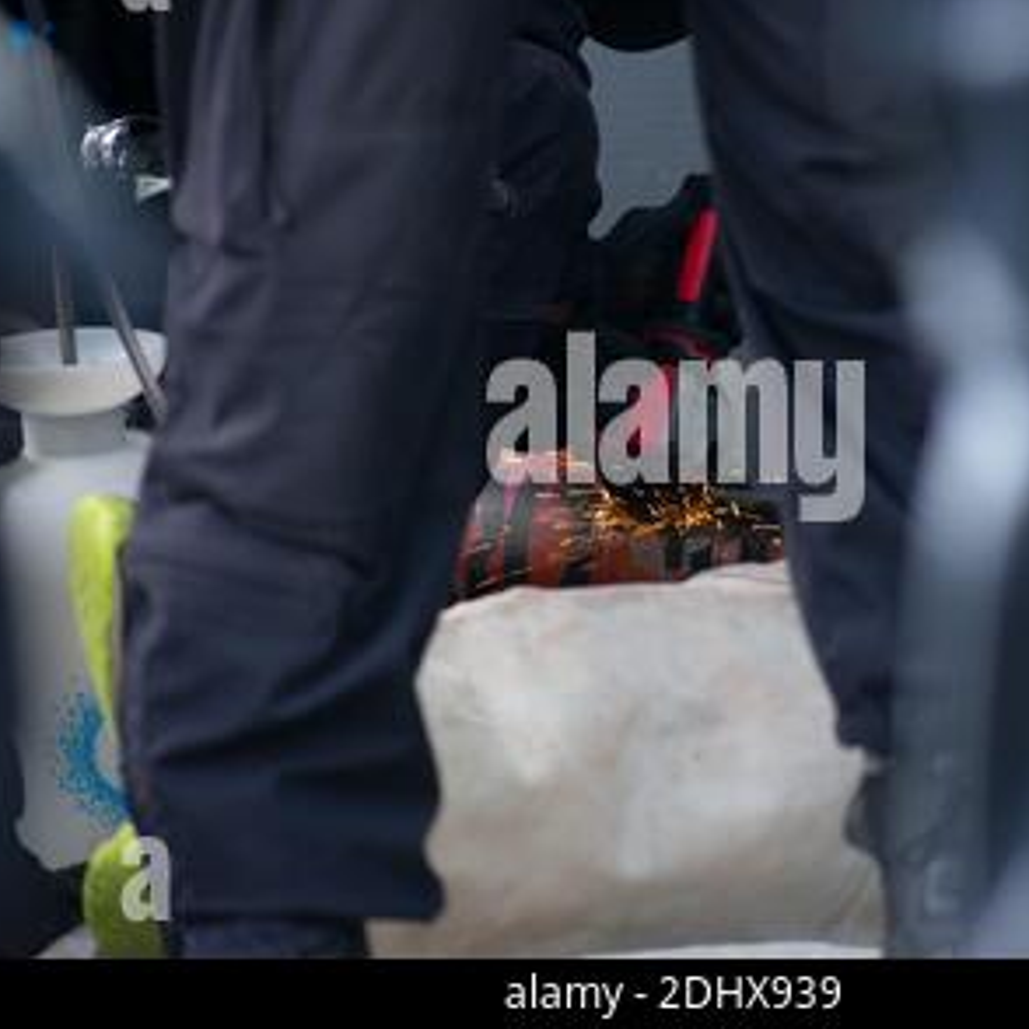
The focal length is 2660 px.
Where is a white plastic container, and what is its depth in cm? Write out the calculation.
Pixel: (40, 575)
Edges: (54, 862), (82, 330)
Apparent size = √((82 - 54)² + (862 - 330)²) = 533 px
Real size ≈ 42.0 cm
Distance from the camera = focal length · real size / apparent size = 2660 · 42.0 / 533 = 209.6 cm
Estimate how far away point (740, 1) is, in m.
2.036
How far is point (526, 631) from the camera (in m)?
2.160
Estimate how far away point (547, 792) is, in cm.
205.9
